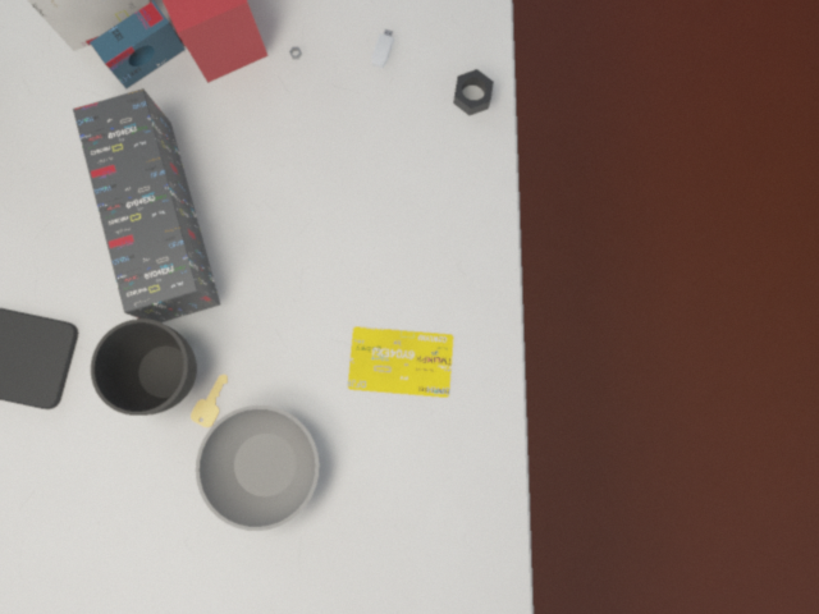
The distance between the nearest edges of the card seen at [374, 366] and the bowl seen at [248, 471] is 5.2 centimeters.
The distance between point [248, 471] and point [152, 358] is 12.5 centimeters.
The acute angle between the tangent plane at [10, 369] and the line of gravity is 90 degrees.
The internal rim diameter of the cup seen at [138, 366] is 6.8 centimeters.
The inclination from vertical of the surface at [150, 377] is 90 degrees.
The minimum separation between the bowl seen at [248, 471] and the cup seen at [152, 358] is 3.2 centimeters.
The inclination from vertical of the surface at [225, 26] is 0 degrees.
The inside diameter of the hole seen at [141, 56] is 2.5 centimeters.
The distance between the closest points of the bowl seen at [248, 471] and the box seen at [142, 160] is 9.1 centimeters.
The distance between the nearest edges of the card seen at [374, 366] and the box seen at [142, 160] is 11.4 centimeters.
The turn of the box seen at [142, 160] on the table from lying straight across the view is 73 degrees.
